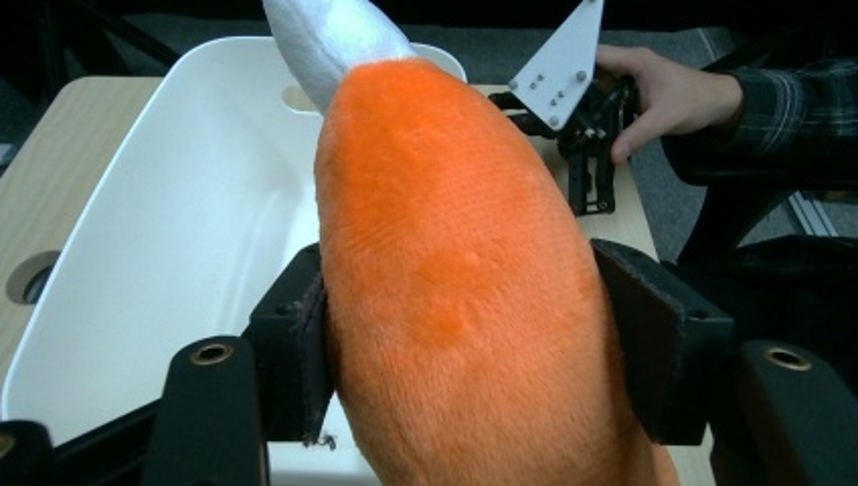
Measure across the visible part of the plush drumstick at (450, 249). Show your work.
True size ~ 4.7 cm
Edges: (329, 295), (566, 206)
Size in pixels = sqrt((566 - 329)**2 + (295 - 206)**2) = 253 px
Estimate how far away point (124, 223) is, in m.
0.234
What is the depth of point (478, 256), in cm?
7.2
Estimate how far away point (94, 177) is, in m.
0.405
